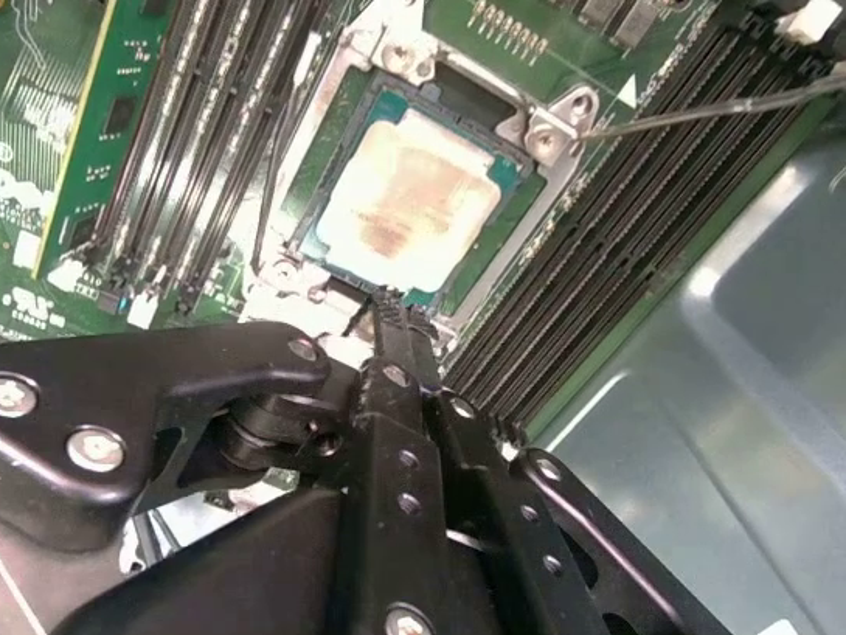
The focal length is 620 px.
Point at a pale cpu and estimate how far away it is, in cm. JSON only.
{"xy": [418, 185], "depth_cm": 17.3}
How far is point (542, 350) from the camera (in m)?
0.21
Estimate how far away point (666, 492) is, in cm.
17.2
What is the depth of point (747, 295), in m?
0.18
